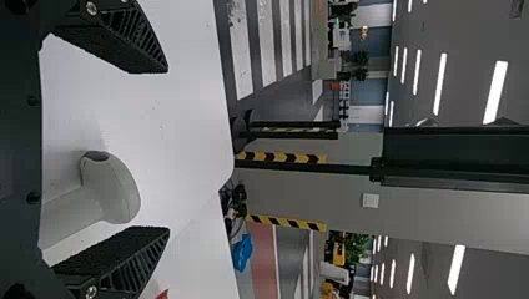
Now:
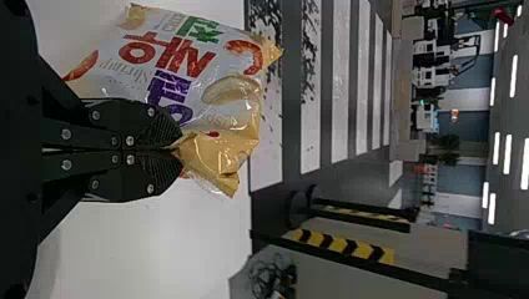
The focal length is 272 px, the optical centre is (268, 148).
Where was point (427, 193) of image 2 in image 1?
[342, 108]
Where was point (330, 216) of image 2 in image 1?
[269, 135]
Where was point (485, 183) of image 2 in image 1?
[387, 93]
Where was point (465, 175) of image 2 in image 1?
[372, 87]
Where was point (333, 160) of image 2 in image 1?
[264, 83]
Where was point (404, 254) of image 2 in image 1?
[334, 157]
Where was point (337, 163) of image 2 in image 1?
[268, 87]
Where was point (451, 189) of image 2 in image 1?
[361, 102]
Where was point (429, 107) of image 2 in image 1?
[344, 25]
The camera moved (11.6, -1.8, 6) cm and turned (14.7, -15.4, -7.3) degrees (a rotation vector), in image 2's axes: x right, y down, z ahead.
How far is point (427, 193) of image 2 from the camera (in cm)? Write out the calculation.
In image 1: (342, 108)
Lens distortion: small
With the camera's turn undone = (342, 108) rotated by (-14.7, 15.4, 7.3) degrees = (430, 194)
Shift in x = 430 - 427 = 3 px, too small to triangulate
Depth by eye: about 1212.5 cm
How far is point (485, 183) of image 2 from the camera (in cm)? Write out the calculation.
In image 1: (387, 93)
Lens distortion: small
With the camera's turn undone = (387, 93) rotated by (-14.7, 15.4, 7.3) degrees = (489, 184)
Shift in x = 489 - 485 = 4 px, too small to triangulate
Depth by eye: about 1078.2 cm
